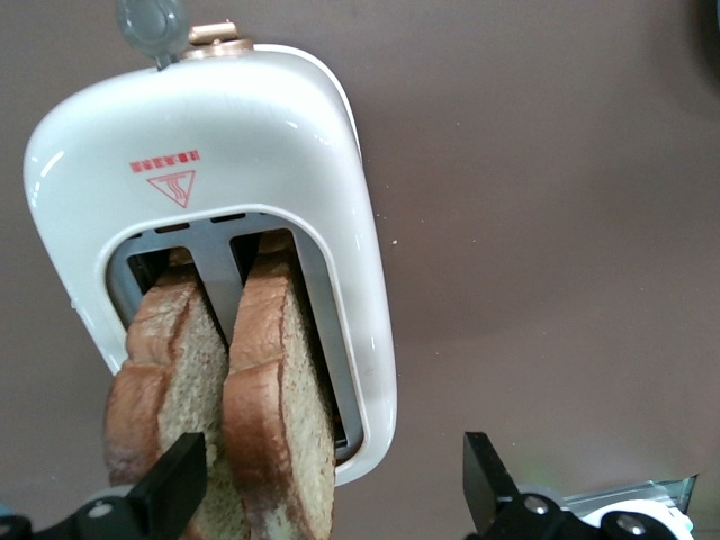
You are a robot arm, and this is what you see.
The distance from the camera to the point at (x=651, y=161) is 13.3 in.
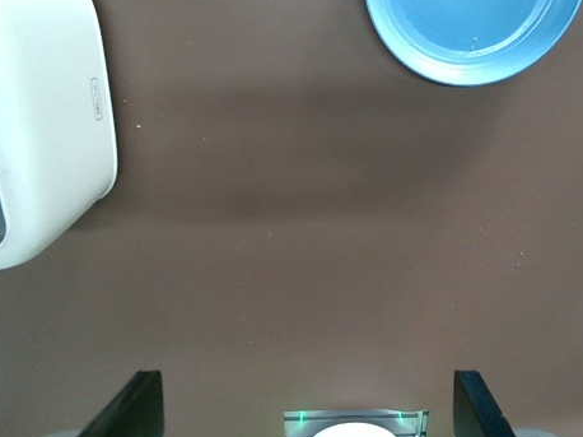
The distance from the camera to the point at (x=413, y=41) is 17.4 in.
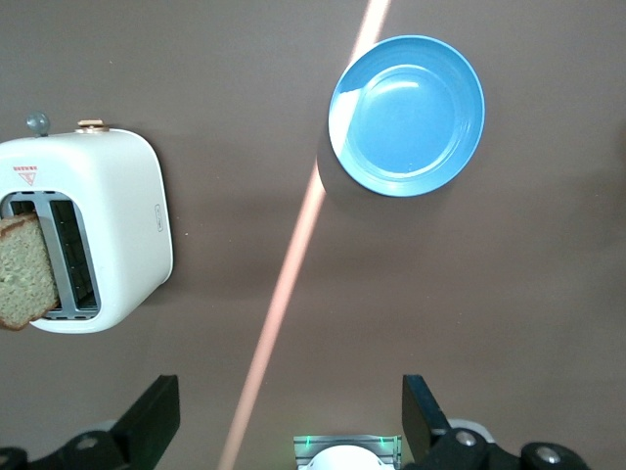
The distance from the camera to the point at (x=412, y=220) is 21.7 in.
